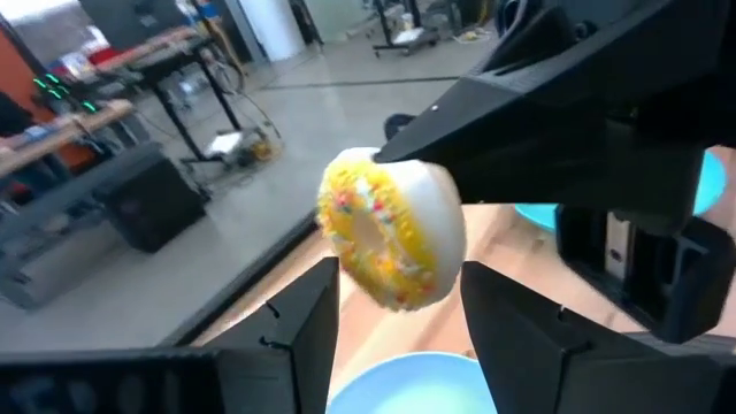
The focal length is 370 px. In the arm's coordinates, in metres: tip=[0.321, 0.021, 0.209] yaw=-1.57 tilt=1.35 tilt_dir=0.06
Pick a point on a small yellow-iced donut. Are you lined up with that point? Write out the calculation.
Small yellow-iced donut: pixel (385, 230)
Spot straight below the gripper: (405, 275)
Gap right in the picture ≈ -0.001 m
Gap up in the picture ≈ -0.010 m, ignoring height (the point only appears above the landing spot because of the viewpoint)
Picture right, in the arm's axes = (cos(yaw), sin(yaw)) = (cos(-1.57), sin(-1.57)) = (0.001, -1.000)
Picture up, in the arm's axes = (-sin(yaw), cos(yaw)) = (1.000, 0.001)
Move = gap right × picture right + gap up × picture up = -0.001 × (0.001, -1.000) + (-0.010) × (1.000, 0.001) = (-0.010, 0.001) m
Target = tip + move = (0.321, 0.021) + (-0.010, 0.001) = (0.311, 0.022) m
Length of the move = √((-0.010)² + 0.001²) = 0.010 m
Lined up (within 0.02 m)? 0.010 < 0.02, so yes
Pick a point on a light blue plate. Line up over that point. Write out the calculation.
Light blue plate: pixel (401, 385)
Spot straight below the gripper: (405, 275)
Gap right in the picture ≈ -0.033 m
Gap up in the picture ≈ 0.092 m, ignoring height (the point only appears below the landing spot because of the viewpoint)
Picture right, in the arm's axes = (cos(yaw), sin(yaw)) = (cos(-1.57), sin(-1.57)) = (0.001, -1.000)
Picture up, in the arm's axes = (-sin(yaw), cos(yaw)) = (1.000, 0.001)
Move = gap right × picture right + gap up × picture up = -0.033 × (0.001, -1.000) + 0.092 × (1.000, 0.001) = (0.092, 0.033) m
Target = tip + move = (0.321, 0.021) + (0.092, 0.033) = (0.413, 0.054) m
Length of the move = √(0.092² + 0.033²) = 0.098 m
Already lined up (within 0.02 m)? 0.098 ≥ 0.02, so no
